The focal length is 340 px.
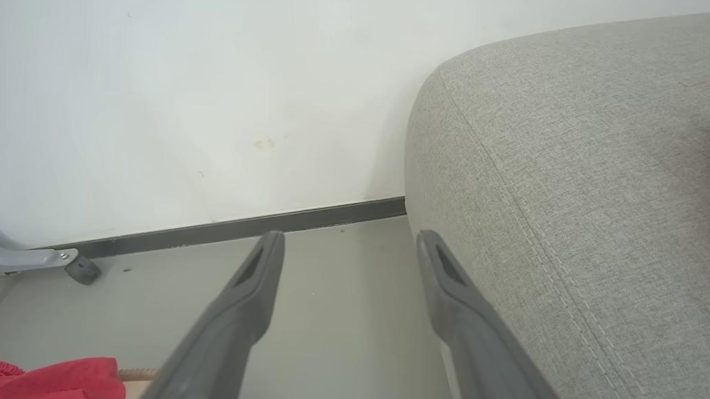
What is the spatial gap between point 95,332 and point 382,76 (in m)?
0.66

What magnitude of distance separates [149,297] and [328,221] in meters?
0.37

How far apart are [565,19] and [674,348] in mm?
474

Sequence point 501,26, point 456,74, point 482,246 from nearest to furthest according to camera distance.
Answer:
point 482,246 → point 456,74 → point 501,26

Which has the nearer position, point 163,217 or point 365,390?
point 365,390

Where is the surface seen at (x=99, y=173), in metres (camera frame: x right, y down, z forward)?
(-0.457, -0.046, 0.595)

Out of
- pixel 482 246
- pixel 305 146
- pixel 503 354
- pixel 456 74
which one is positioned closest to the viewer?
pixel 503 354

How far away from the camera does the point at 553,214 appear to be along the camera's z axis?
0.632 ft

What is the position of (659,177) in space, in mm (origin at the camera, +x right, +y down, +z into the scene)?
(171, -13, 179)

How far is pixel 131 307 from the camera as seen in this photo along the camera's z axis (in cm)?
60.2

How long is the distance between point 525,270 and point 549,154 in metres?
0.09

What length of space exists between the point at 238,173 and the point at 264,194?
0.06 meters

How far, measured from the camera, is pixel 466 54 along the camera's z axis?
1.326 feet

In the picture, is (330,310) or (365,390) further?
(330,310)

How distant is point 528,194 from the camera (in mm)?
213

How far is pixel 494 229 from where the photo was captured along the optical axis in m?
0.22

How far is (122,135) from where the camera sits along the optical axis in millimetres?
551

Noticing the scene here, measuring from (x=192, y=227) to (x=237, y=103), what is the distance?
303 mm

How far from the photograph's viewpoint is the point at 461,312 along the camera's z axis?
0.07 m

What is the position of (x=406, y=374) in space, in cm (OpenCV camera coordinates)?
(7.3, 24.8, 44.5)

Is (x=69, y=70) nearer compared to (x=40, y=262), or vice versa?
(x=69, y=70)

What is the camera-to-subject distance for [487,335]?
0.07 meters

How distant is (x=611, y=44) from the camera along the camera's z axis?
1.030ft
